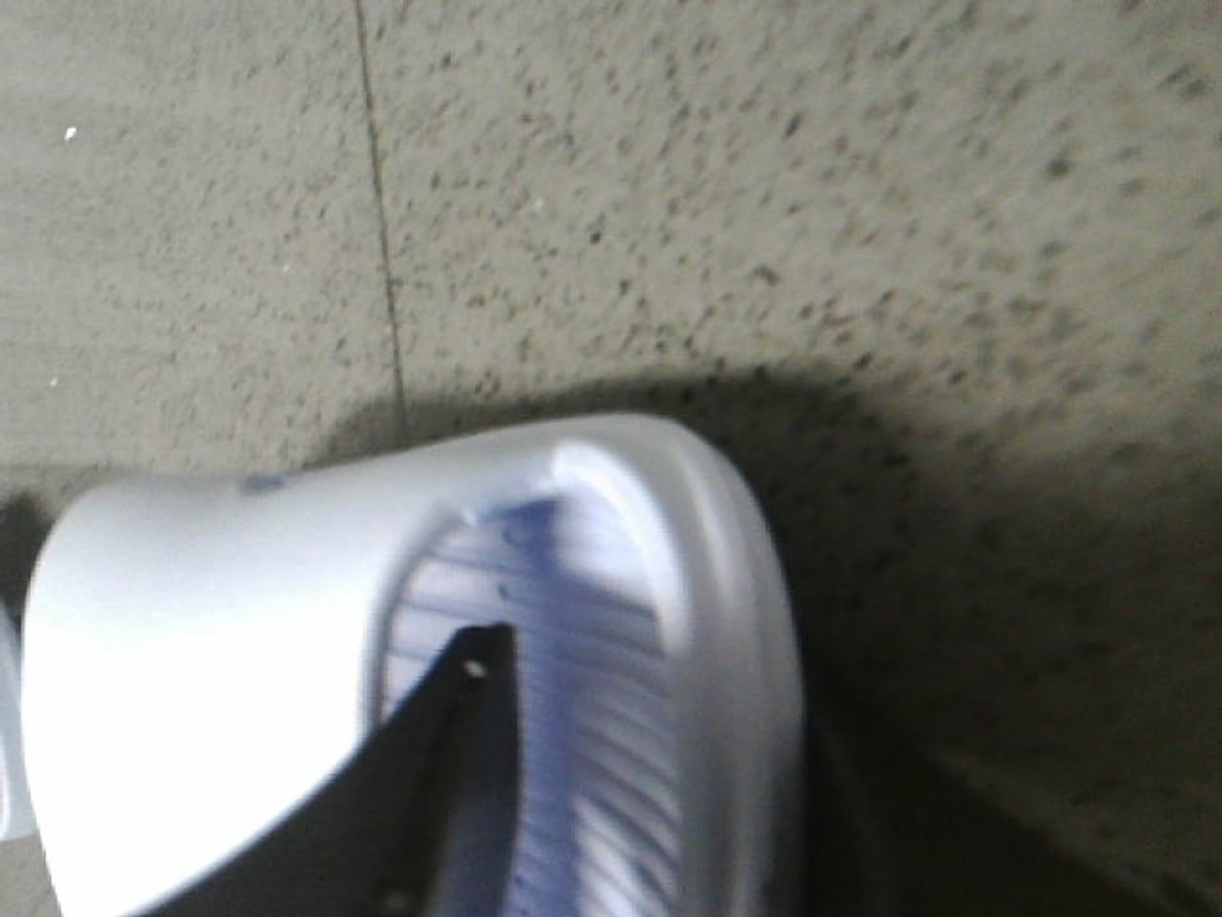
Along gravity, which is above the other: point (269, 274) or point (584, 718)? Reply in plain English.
Of point (269, 274) and point (584, 718), point (584, 718) is higher.

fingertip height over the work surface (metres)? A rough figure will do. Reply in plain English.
The tool tip's height over the work surface is 0.02 meters.

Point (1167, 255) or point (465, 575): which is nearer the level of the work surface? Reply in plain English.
The one that's lower is point (1167, 255).

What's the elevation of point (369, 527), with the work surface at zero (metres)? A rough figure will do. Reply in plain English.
Relative to the work surface, the height of point (369, 527) is 0.04 meters.

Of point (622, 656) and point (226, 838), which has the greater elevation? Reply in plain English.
Of point (622, 656) and point (226, 838), point (226, 838) is higher.

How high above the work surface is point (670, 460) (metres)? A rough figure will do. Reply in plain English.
Measured up from the work surface, point (670, 460) is at 0.03 meters.

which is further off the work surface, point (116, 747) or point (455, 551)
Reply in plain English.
Of point (116, 747) and point (455, 551), point (116, 747) is higher.

